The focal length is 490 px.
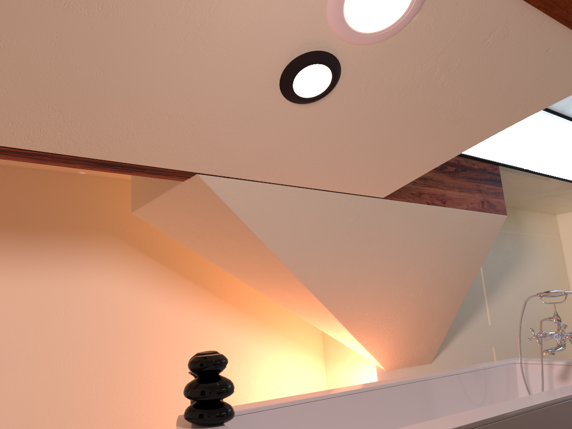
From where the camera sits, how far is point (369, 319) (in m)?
3.10

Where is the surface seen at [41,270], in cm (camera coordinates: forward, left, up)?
(283, 140, -20)

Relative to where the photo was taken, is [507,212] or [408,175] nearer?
[408,175]

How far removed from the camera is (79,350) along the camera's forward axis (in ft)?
9.43

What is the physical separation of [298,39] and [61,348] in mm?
2178

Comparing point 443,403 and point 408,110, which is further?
point 443,403

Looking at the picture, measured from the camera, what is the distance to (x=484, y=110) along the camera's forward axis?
2348mm

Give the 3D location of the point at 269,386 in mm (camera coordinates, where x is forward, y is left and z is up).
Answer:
(3570, 119, -1100)

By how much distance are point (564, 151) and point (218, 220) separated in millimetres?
3308

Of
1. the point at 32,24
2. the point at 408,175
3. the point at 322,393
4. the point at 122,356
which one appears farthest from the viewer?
the point at 122,356

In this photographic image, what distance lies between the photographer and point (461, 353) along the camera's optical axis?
13.2 feet

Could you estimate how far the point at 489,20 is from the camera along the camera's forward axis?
1894 mm

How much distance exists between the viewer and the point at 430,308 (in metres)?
3.40

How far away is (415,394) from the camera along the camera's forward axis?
2.23 m

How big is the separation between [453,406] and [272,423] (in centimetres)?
104

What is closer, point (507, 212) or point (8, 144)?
point (8, 144)

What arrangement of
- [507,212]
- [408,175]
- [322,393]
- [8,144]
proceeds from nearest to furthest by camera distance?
1. [8,144]
2. [322,393]
3. [408,175]
4. [507,212]

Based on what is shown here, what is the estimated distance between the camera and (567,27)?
2060 millimetres

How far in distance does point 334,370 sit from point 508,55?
2551 millimetres

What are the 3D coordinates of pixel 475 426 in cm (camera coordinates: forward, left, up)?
(134, -51, -52)

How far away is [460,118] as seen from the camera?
2.34 meters

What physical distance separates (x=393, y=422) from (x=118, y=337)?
1.74 m

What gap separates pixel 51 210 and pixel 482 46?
2.45 m
